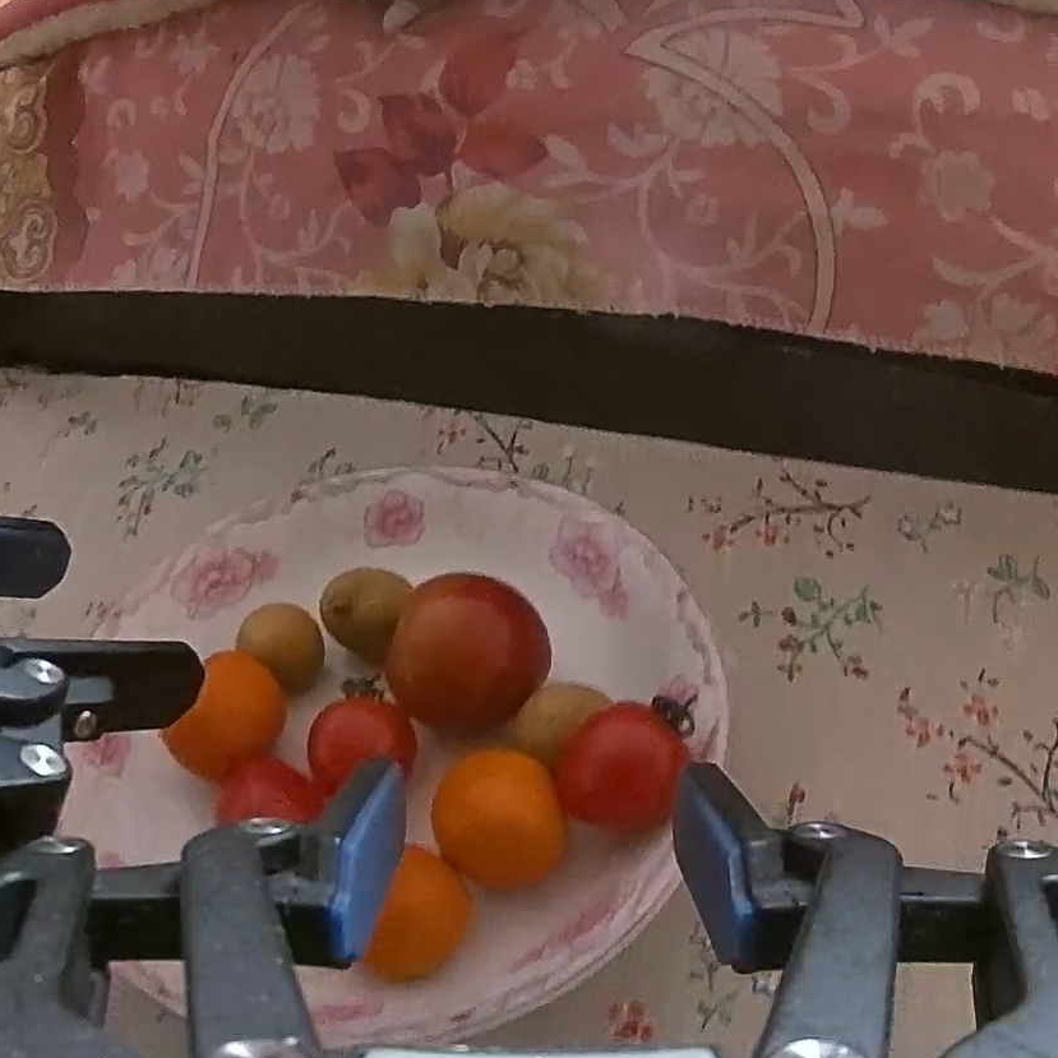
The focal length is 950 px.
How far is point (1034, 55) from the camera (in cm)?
23.1
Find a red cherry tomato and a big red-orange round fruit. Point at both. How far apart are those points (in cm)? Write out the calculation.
Red cherry tomato: at (360, 726), depth ≈ 23.2 cm
Big red-orange round fruit: at (466, 657), depth ≈ 23.7 cm
Difference in the image plane ≈ 3.1 cm
Depth difference = 23.7 - 23.2 = 0.5 cm
Straight-line distance = √(difference in the image plane² + depth difference²) = √(3.1² + 0.5²) = 3.1 cm
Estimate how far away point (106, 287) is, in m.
0.376
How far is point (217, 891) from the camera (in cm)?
8.2
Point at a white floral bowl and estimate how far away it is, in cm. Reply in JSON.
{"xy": [623, 618], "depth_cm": 26.4}
